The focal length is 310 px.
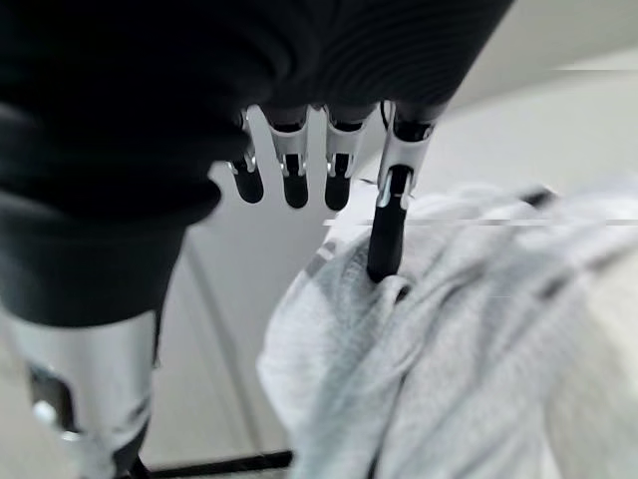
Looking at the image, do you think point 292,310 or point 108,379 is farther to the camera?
point 292,310

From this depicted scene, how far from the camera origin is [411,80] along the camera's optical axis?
7.7 cm

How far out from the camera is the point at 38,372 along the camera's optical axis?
83 millimetres

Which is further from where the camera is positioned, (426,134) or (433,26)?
(426,134)

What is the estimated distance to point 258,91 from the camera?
0.063 metres

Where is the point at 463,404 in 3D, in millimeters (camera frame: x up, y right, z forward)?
(-55, 58, 116)

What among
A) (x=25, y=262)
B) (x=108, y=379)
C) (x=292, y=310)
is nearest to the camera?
(x=25, y=262)

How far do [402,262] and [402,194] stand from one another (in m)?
0.035

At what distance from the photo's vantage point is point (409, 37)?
6.5 cm

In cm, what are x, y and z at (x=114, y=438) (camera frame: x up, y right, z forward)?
(-6.0, -6.2, 10.3)

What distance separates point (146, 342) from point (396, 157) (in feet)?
0.354

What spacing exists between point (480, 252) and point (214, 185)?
113 mm

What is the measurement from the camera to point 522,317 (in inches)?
4.59

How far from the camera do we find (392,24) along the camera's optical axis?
0.062 m

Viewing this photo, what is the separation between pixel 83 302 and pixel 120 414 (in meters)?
0.052

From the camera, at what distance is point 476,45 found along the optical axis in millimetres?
70

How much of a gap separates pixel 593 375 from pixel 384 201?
9.4 cm

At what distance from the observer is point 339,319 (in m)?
0.150

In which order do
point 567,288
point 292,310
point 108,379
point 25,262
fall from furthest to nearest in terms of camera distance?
point 292,310
point 567,288
point 108,379
point 25,262

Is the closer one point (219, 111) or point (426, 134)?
point (219, 111)

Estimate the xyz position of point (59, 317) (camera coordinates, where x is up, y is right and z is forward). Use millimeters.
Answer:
(-14, -53, 68)

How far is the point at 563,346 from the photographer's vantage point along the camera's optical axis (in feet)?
0.363
